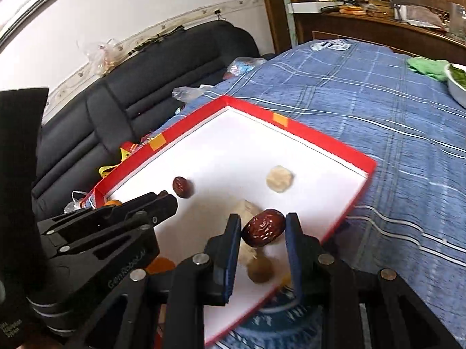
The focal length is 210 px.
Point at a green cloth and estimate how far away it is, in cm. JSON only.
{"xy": [419, 65], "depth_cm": 35.9}
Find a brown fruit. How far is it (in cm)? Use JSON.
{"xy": [266, 226], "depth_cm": 11.4}
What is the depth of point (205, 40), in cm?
99.1
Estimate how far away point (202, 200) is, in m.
0.22
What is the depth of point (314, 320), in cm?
12.0
